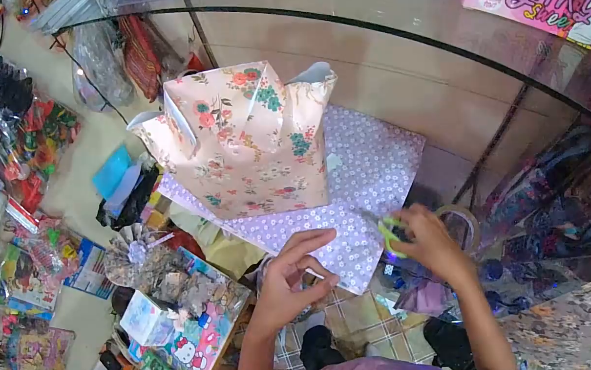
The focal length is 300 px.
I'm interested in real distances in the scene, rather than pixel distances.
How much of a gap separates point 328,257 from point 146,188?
96.7 cm

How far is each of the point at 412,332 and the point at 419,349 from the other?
97 millimetres

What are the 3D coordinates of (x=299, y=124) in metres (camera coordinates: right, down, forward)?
(0.004, -0.069, 0.339)

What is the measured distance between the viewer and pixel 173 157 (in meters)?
0.373

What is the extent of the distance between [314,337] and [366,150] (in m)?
1.080

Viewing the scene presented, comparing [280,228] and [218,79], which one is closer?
[218,79]

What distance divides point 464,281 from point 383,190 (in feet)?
0.794

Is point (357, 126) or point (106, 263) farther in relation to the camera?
point (106, 263)

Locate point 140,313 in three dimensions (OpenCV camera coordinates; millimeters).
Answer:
(-550, 421, 866)

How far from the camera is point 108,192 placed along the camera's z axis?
1167 mm

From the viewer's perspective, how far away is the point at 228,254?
1.061 m

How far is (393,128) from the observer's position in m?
0.576

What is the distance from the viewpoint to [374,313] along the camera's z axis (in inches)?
53.14

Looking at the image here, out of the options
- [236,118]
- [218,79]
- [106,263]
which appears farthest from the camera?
[106,263]

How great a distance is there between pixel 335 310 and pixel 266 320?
1.151 meters

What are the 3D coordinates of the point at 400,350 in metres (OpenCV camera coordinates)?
(0.491, 0.796, 1.229)

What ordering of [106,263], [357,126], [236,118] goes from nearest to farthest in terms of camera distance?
[236,118] → [357,126] → [106,263]

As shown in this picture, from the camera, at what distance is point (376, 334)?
1277 millimetres

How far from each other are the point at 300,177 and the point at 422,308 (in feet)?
1.958

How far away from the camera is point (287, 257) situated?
0.338 metres

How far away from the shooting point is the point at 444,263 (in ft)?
1.094

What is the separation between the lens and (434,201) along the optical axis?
0.712 metres
